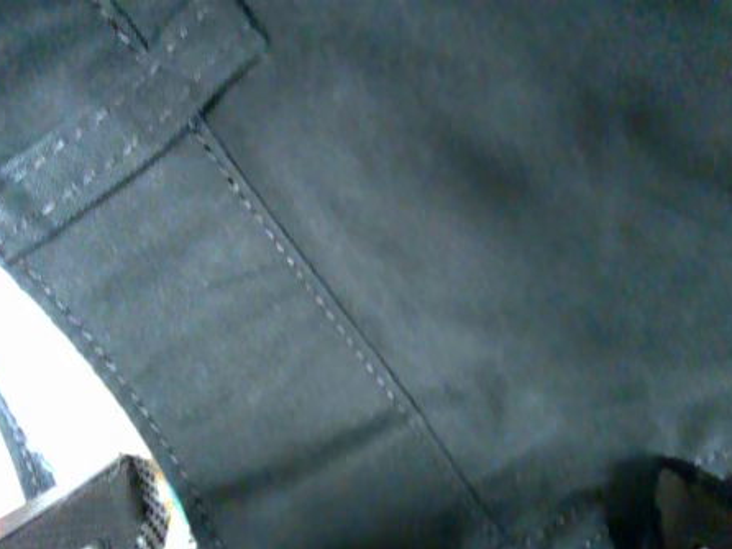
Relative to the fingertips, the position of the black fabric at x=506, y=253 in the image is higher.
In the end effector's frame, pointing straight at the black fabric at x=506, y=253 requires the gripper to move up.
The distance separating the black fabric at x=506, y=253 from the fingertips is 4.7 cm.
